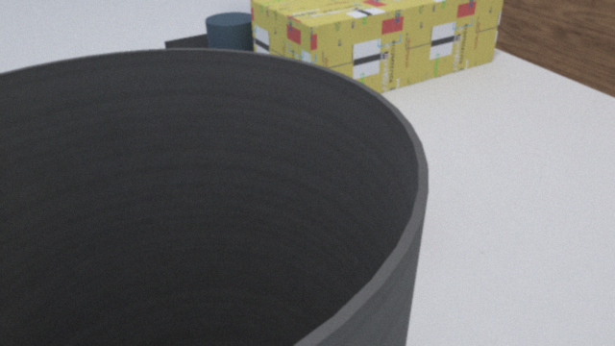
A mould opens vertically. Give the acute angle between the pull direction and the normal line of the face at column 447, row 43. ~90°.
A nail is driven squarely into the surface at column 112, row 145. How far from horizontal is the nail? ~1°.
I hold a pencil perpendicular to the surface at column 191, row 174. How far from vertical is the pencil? ~89°.
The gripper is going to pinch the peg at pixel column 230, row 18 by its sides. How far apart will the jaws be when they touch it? ~46 mm.
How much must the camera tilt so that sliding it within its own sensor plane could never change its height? ~58°.
